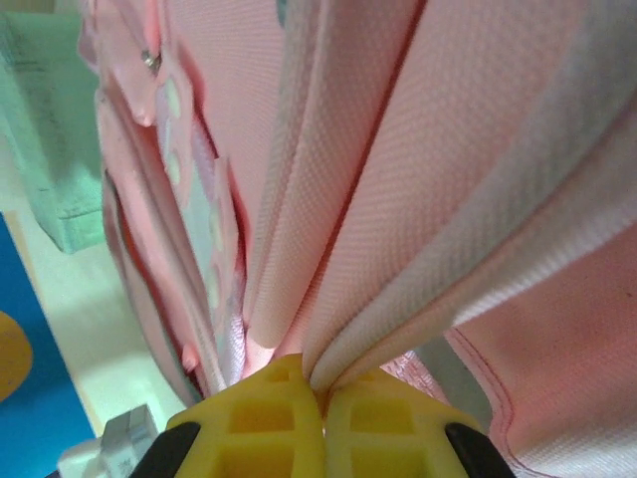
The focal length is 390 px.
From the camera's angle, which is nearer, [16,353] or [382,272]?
[382,272]

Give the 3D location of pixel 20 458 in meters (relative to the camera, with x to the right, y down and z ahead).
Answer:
(-0.442, 0.331, 0.581)

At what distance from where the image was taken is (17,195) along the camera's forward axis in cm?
59.8

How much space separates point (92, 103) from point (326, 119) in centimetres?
44.6

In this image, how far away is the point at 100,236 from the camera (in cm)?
46.1

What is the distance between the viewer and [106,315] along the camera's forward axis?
66.2 centimetres

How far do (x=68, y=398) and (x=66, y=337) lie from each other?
0.099 metres

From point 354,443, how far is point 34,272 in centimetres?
70.6

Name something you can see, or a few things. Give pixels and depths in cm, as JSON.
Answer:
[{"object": "mint-green box", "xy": [50, 149], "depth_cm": 40.3}]

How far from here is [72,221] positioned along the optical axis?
43.1 cm

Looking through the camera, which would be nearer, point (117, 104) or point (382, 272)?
point (382, 272)

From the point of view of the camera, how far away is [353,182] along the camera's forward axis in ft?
0.238

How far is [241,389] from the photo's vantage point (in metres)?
0.075

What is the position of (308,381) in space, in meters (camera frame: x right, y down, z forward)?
(-0.001, 0.029, 0.079)

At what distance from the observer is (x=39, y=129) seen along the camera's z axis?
1.292 ft

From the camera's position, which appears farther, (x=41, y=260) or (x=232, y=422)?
(x=41, y=260)

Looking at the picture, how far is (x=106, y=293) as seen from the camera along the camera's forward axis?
664 millimetres
